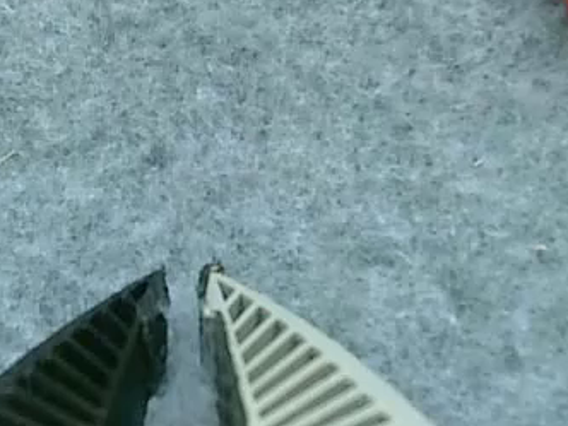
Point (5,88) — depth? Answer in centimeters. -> Point (5,88) sits about 13.4 cm away.
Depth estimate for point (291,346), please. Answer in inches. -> It's roughly 4.2 in from the lens.
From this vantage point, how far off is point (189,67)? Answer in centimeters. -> Maybe 13.2 cm.
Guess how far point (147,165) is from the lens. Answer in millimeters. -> Somewhere near 132 mm.
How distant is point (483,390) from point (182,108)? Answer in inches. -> I'd say 2.6 in.
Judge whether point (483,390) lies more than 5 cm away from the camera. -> Yes.
